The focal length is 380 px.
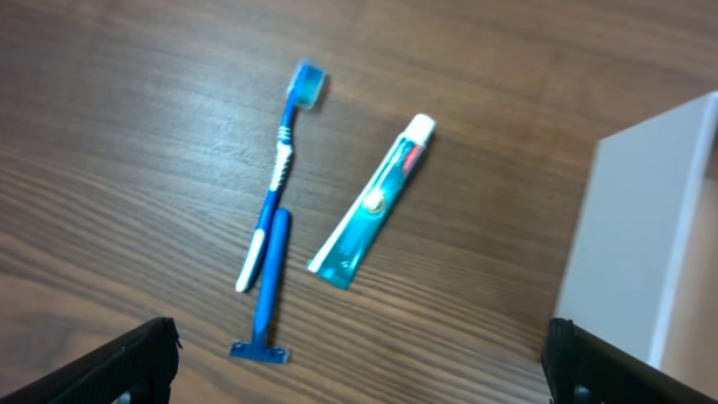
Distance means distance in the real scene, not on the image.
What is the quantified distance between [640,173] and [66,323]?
0.419 m

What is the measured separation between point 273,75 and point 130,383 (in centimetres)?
27.3

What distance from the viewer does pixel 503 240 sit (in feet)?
0.960

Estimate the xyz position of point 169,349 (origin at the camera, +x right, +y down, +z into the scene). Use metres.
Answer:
(-0.046, 0.036, 0.092)

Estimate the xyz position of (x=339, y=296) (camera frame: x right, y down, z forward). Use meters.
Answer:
(-0.015, 0.072, 0.288)

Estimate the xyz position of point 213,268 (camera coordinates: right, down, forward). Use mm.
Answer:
(-111, 51, 291)

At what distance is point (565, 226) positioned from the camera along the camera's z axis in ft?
0.963

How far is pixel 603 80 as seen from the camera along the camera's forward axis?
0.308 metres

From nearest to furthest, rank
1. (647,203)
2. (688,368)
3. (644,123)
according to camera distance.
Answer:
(647,203) < (644,123) < (688,368)

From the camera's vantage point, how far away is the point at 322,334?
0.936ft

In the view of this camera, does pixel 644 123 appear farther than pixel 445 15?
No

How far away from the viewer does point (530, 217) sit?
295 mm

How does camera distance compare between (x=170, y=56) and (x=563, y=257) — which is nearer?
(x=563, y=257)

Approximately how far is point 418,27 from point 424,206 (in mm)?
150

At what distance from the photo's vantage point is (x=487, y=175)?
0.981ft

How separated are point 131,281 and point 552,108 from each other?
0.359m

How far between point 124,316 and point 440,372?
24.2 cm

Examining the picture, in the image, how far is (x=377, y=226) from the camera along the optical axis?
0.285 m

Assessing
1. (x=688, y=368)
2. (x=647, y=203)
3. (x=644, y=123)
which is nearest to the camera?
(x=647, y=203)

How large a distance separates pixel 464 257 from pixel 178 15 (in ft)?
1.007

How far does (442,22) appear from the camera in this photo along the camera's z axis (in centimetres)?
31.6

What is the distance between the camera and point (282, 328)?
0.286 meters
